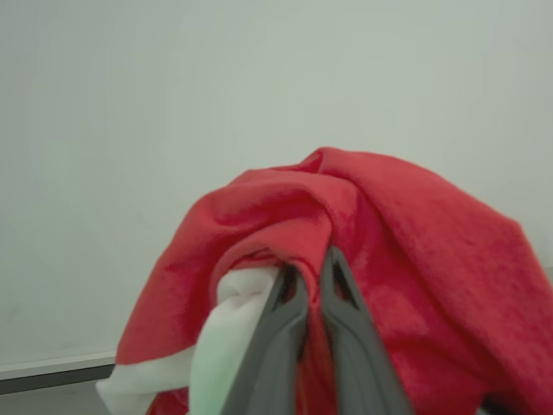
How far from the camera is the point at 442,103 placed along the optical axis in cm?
78.8

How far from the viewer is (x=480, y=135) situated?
34.30 inches

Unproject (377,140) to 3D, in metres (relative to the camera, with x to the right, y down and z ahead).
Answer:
(0.225, -0.148, 0.759)

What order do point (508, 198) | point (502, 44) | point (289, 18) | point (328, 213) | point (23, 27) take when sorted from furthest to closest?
1. point (508, 198)
2. point (502, 44)
3. point (289, 18)
4. point (23, 27)
5. point (328, 213)

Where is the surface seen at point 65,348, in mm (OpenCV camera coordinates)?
(-404, 271, 664)

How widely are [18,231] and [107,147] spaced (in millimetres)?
192

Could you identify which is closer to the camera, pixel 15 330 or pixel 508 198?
pixel 15 330

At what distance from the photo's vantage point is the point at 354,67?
67.6 cm

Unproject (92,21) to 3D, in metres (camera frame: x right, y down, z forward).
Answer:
(-0.254, -0.257, 0.504)

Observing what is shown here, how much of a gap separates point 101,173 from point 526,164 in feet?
3.70

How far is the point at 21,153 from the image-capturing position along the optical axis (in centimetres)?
52.8

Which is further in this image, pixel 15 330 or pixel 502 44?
pixel 502 44

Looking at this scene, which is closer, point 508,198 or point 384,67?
point 384,67

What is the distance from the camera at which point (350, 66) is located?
673 mm

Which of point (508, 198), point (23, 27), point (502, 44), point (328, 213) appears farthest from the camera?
point (508, 198)

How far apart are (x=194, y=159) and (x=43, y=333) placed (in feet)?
1.39

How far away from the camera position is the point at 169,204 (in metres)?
0.64

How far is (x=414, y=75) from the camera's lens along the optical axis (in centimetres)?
73.2

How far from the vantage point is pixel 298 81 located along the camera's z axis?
0.65m

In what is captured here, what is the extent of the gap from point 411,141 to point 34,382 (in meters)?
0.94

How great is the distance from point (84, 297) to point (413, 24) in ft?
2.69

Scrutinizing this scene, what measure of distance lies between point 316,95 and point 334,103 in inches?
1.72

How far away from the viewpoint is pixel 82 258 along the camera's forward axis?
2.021ft
